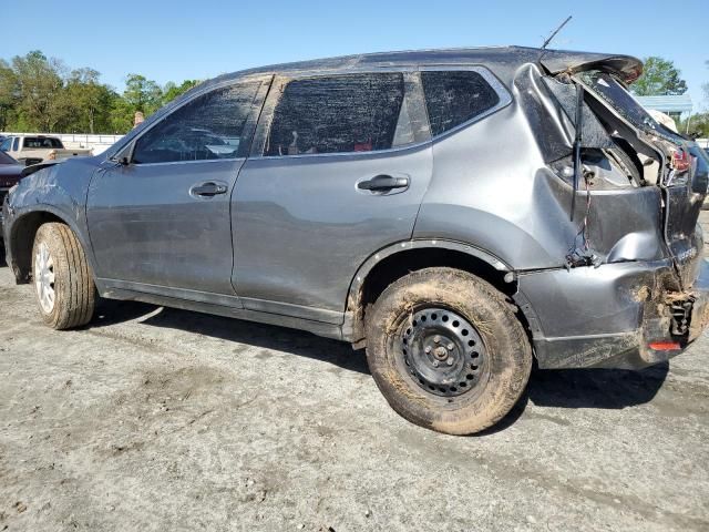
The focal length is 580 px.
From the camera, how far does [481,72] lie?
9.42 ft

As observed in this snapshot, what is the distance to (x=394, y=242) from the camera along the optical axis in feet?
9.57

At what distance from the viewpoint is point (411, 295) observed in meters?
2.92

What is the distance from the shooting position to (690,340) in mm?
2752

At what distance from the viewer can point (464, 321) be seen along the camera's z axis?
2846 millimetres

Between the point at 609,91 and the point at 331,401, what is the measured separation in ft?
7.26

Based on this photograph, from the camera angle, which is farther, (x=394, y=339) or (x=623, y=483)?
(x=394, y=339)

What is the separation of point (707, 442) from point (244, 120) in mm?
3059

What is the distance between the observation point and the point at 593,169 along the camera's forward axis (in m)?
2.70

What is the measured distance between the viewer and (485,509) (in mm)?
2375

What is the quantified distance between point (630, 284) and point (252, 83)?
2.42 m

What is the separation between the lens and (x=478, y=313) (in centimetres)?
275

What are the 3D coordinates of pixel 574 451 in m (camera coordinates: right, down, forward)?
(1.06, 0.89, 2.80)

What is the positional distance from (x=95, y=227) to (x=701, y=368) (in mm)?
4207

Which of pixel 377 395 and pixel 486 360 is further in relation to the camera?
pixel 377 395

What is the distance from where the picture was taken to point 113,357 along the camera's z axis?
4.02 m

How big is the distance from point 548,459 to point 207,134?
270cm

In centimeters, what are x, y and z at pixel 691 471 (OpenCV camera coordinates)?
(152, 92, 261)

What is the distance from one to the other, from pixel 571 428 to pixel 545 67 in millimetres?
1831

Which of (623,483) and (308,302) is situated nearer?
(623,483)

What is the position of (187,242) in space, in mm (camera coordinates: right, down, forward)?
(-1034, -148, 3604)
